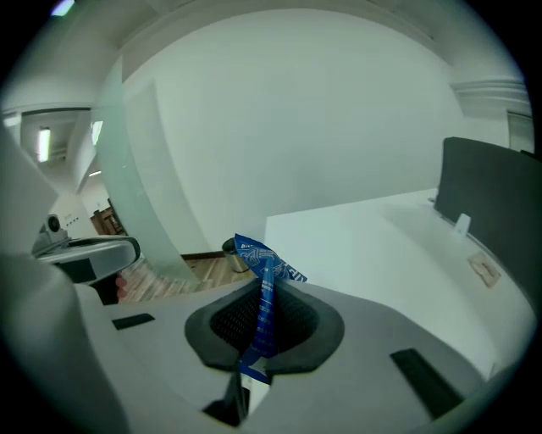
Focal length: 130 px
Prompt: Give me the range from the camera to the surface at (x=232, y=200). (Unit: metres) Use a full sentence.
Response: From where the picture was taken, the surface at (x=232, y=200) is about 1.165 m away.

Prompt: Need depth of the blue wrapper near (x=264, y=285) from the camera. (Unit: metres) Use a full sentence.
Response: In this image, the depth of the blue wrapper near (x=264, y=285) is roughly 0.096 m.

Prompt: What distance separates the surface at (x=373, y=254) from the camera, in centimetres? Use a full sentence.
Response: The surface at (x=373, y=254) has a depth from the camera of 22.3 cm.

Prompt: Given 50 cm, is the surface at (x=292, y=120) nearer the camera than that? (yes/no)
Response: no

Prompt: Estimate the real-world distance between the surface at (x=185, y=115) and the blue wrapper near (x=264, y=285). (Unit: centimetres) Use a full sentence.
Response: Between the surface at (x=185, y=115) and the blue wrapper near (x=264, y=285), the distance is 141.0 cm.

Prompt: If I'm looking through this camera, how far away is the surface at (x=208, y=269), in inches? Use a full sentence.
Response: The estimated depth of the surface at (x=208, y=269) from the camera is 51.7 in.

